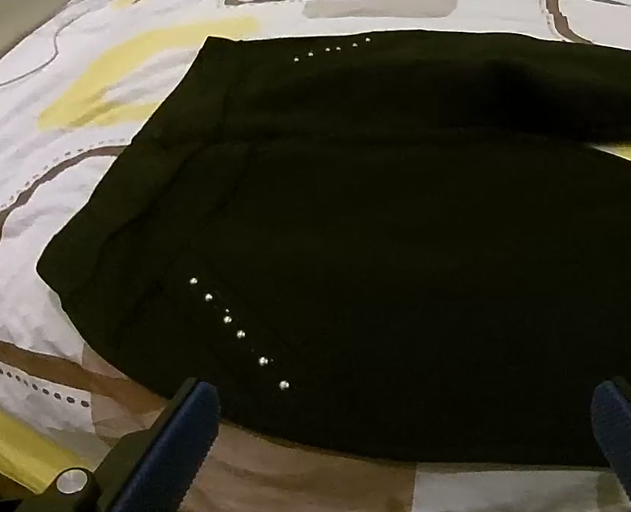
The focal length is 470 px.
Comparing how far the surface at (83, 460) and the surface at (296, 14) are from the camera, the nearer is the surface at (83, 460).
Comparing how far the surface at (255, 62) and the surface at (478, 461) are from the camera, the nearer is the surface at (478, 461).
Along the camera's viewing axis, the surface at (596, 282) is 208mm out.
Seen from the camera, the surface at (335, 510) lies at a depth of 200mm.
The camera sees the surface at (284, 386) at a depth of 201mm.
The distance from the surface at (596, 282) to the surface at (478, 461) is 112mm.
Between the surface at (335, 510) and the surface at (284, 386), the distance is 67mm.
